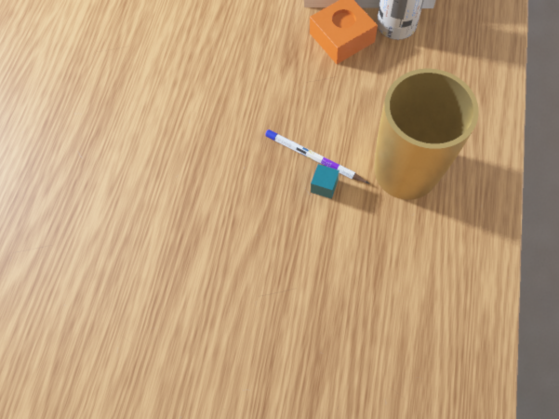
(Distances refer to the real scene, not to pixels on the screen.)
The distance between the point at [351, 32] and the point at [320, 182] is 210 millimetres.
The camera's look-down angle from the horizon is 68 deg.
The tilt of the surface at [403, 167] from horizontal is 88 deg.
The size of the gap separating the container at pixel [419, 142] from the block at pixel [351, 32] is 133 millimetres.
